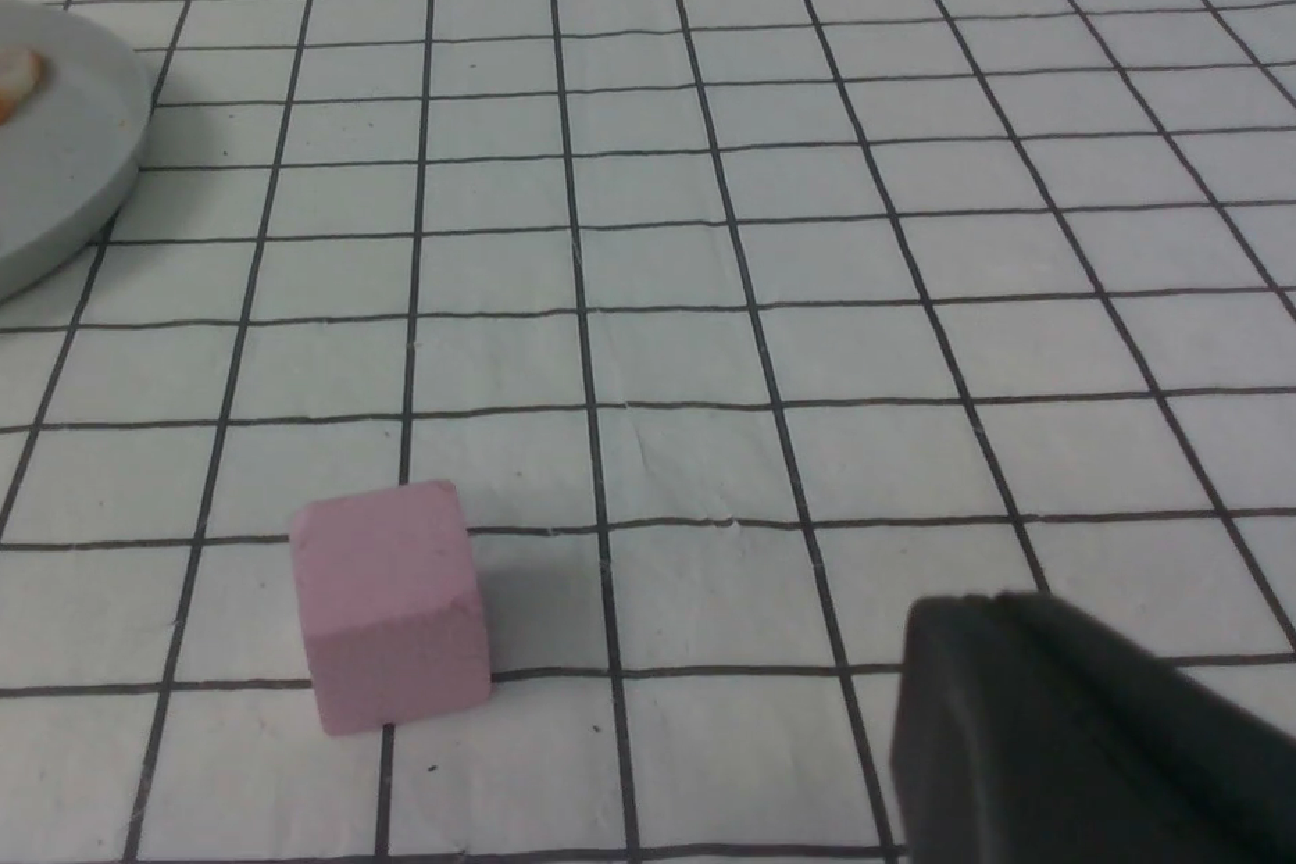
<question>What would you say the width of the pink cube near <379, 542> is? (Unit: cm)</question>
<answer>roughly 3.3 centimetres</answer>
